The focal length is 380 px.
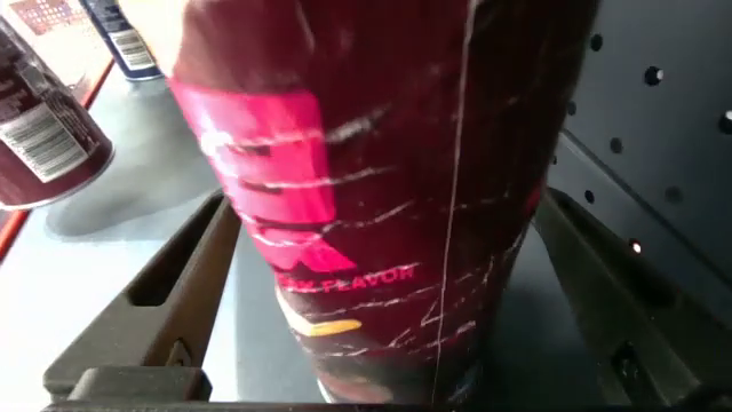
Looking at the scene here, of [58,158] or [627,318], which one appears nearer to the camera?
[627,318]

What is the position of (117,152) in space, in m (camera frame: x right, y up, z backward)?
(-0.181, 0.040, -0.271)

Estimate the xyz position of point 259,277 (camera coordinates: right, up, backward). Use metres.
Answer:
(-0.052, -0.035, -0.186)

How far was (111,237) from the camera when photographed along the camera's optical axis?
0.212 m

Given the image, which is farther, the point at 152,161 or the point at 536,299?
the point at 152,161

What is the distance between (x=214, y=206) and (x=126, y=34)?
0.321 metres

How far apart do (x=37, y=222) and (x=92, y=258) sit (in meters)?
0.065

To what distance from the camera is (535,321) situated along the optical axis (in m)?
0.158

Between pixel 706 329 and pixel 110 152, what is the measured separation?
0.290 m

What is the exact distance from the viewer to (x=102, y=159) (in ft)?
0.759

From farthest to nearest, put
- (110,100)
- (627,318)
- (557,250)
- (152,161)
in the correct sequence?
1. (110,100)
2. (152,161)
3. (557,250)
4. (627,318)

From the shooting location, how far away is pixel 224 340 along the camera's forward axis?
0.541ft

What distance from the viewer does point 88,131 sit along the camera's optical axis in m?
0.224

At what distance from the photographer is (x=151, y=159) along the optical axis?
25.7 centimetres

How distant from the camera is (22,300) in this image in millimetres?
190

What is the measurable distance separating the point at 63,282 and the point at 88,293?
2.0cm

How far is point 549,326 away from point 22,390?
0.223m

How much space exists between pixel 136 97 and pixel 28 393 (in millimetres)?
254

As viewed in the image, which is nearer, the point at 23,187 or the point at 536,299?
the point at 536,299

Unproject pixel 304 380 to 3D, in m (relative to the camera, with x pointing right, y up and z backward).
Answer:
(-0.024, -0.070, -0.150)

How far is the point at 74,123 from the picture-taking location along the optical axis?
215 mm

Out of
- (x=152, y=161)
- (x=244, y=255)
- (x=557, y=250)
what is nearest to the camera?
(x=557, y=250)

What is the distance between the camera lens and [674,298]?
0.249 feet
